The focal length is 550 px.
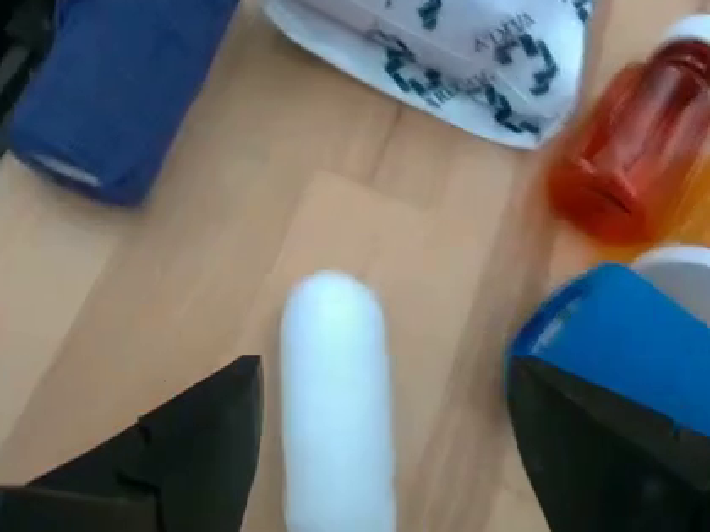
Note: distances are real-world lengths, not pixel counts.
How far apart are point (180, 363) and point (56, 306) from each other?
0.041 meters

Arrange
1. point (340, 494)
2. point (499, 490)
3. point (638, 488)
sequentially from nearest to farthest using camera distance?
point (638, 488) → point (340, 494) → point (499, 490)

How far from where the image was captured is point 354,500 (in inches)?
5.37

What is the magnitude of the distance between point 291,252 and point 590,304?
92 millimetres

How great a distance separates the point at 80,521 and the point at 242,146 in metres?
0.161

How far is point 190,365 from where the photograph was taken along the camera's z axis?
6.43 inches

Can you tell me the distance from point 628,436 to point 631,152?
150 millimetres

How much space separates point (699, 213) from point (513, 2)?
0.094 m

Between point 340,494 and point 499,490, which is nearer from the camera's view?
point 340,494

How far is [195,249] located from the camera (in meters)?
0.175

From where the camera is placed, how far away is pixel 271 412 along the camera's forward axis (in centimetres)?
16.4

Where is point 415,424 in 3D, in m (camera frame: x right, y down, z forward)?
(0.019, 0.050, 0.173)

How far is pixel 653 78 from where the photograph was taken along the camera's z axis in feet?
0.686

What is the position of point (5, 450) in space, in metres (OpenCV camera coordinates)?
(-0.097, 0.051, 0.145)

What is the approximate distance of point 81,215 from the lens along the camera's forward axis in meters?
0.170

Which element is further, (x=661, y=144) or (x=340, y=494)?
(x=661, y=144)

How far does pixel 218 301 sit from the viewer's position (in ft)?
0.562

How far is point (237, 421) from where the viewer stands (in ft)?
0.276

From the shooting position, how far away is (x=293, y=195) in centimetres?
18.9

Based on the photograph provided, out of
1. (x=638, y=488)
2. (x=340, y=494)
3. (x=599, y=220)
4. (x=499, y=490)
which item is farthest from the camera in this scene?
(x=599, y=220)

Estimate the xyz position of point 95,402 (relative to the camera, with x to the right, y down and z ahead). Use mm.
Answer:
(-75, 40, 154)

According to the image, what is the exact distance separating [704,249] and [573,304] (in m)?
0.050

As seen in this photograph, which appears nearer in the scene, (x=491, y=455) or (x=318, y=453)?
(x=318, y=453)
